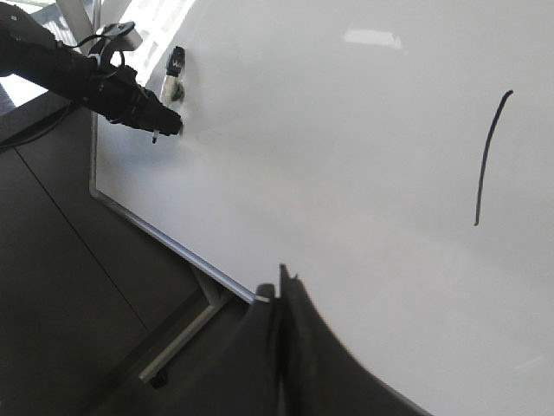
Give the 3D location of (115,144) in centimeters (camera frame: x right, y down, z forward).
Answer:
(-27.7, -9.4, 74.7)

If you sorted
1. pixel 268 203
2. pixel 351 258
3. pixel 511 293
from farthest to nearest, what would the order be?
pixel 268 203 > pixel 351 258 > pixel 511 293

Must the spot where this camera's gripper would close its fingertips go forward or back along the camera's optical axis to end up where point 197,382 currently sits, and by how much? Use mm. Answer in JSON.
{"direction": "back", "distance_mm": 46}

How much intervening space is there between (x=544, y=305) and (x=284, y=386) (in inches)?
13.11

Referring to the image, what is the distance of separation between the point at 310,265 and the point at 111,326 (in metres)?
0.858

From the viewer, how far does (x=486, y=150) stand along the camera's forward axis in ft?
1.171

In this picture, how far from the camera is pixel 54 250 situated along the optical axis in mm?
945

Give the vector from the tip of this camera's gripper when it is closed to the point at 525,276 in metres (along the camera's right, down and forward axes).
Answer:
(0.202, 0.032, 0.234)

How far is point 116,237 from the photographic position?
1055 mm

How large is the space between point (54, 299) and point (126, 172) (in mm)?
456

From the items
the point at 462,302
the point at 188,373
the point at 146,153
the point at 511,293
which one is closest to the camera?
the point at 511,293

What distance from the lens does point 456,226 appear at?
1.256 ft

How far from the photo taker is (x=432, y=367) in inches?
16.60

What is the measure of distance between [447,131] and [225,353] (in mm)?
350

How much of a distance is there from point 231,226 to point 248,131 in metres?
0.136

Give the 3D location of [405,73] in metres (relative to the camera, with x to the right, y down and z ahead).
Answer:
(0.121, -0.115, 0.397)

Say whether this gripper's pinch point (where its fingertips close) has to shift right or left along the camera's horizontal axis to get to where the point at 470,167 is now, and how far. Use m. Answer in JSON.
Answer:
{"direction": "right", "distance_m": 0.165}

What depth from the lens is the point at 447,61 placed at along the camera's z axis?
37.0 cm

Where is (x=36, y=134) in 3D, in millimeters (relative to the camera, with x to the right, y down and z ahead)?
(-456, -121, 827)

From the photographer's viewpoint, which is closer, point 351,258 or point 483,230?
point 483,230

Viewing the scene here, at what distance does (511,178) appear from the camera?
1.142 feet

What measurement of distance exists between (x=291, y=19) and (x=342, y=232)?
0.799 ft

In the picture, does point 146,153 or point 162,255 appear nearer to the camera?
point 146,153

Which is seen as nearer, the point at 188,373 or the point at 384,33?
the point at 384,33

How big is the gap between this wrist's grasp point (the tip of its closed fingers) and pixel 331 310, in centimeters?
39.9

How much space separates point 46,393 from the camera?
43.15 inches

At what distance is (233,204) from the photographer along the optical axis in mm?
583
